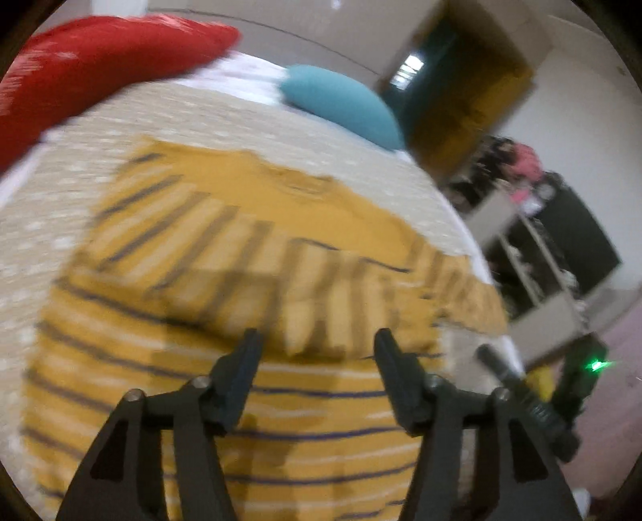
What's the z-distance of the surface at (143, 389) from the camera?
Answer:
4.7 inches.
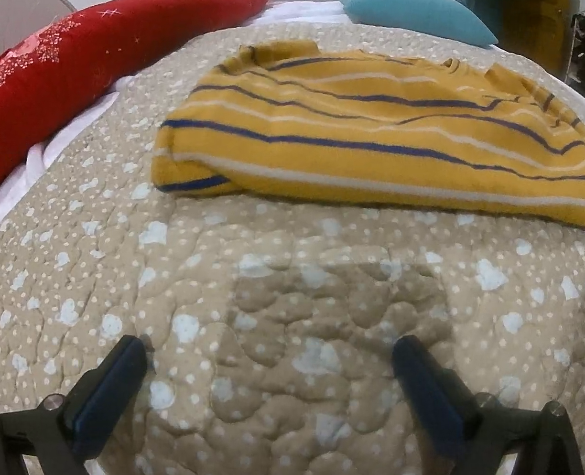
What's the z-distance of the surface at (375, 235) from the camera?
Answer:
5.6 inches.
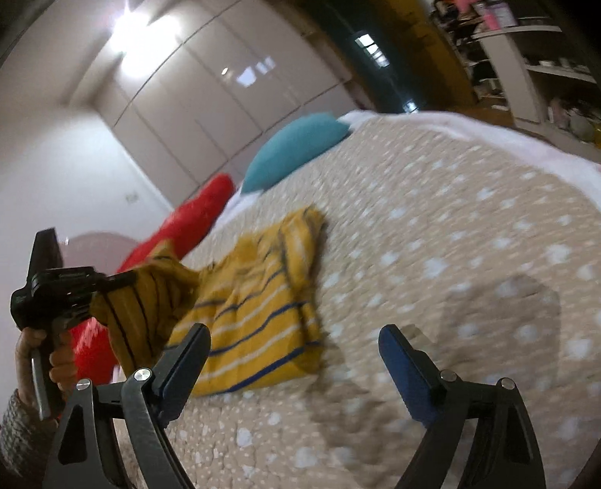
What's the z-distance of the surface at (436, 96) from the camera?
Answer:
85.1 inches.
